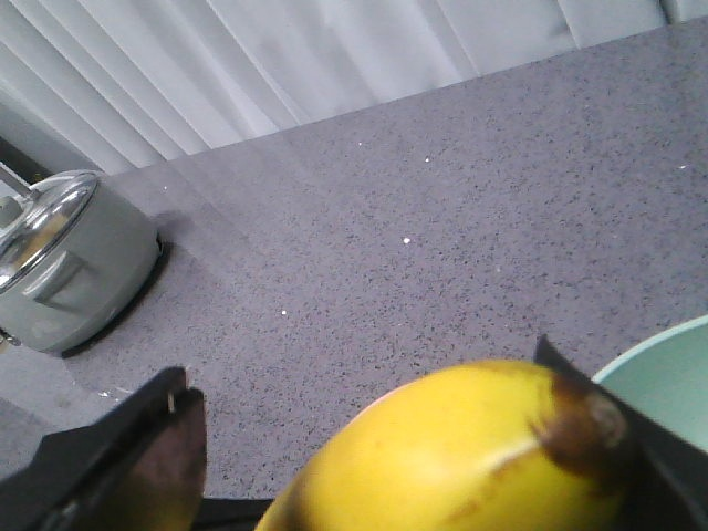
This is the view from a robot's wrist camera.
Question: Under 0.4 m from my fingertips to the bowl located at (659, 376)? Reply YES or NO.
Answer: YES

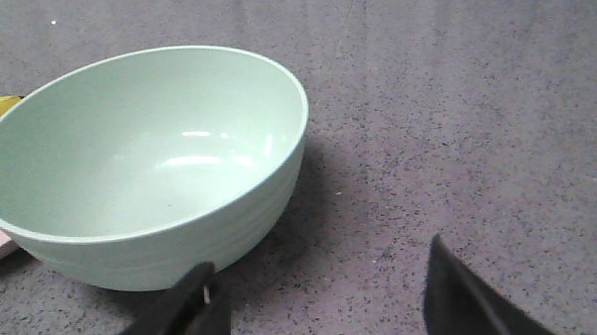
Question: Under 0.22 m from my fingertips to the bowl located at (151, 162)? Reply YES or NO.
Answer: NO

